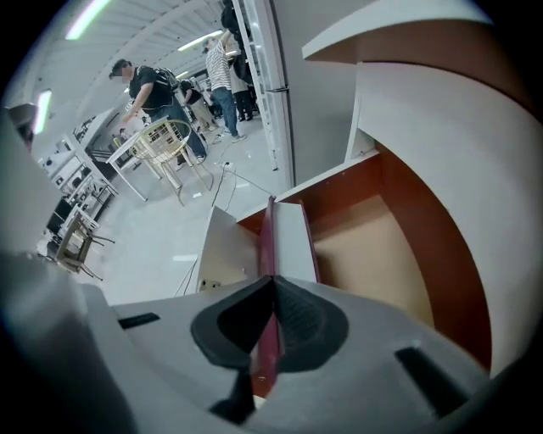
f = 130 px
the spot at (305, 197) observed depth: 20 centimeters.
the spot at (312, 219) observed depth: 24 centimeters.
how much farther the spot at (210, 132) is than the spot at (367, 221): 246 centimeters.
the spot at (368, 162) camera distance: 15 centimeters.
the spot at (161, 150)-to-spot at (165, 208) depth gap: 28 centimeters.
